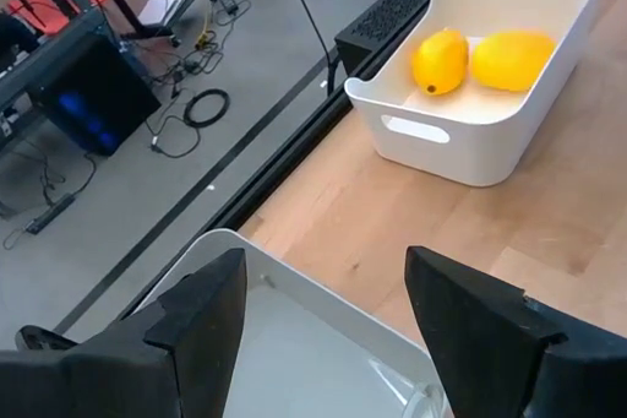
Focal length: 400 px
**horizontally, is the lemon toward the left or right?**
right

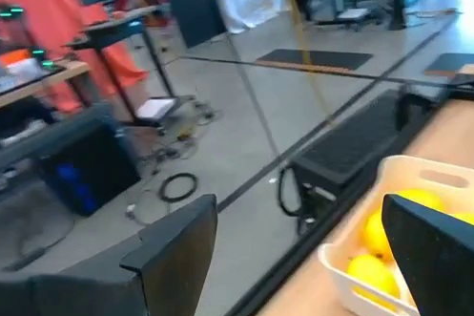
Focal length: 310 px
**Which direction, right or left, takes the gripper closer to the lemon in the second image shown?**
right

